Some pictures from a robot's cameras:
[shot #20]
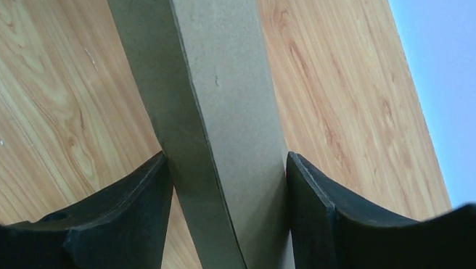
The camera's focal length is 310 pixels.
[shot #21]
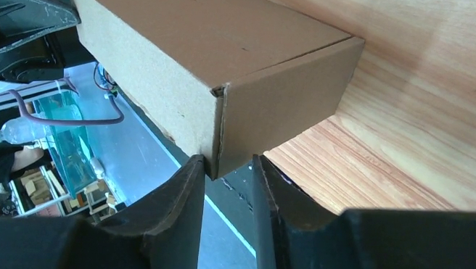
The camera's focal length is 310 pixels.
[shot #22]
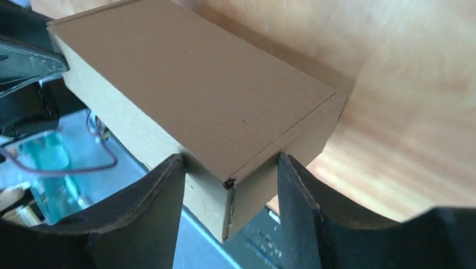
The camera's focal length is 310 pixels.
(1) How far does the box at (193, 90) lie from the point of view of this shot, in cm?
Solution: about 16.8 centimetres
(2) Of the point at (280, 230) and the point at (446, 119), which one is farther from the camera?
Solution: the point at (280, 230)
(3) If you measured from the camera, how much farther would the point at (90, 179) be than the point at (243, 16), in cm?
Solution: about 53.7 centimetres
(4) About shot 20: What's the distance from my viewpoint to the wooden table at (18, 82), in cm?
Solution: about 20.0 centimetres
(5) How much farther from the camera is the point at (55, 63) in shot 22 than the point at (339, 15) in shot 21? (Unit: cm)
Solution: 4.2 centimetres
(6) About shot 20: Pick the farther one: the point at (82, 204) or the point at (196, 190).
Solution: the point at (196, 190)
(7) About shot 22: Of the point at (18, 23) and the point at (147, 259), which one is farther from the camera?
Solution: the point at (18, 23)
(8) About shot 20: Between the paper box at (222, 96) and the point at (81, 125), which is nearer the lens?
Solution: the paper box at (222, 96)
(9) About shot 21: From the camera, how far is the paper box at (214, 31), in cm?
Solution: about 15.2 centimetres
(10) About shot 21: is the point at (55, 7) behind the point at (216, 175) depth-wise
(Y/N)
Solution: Y
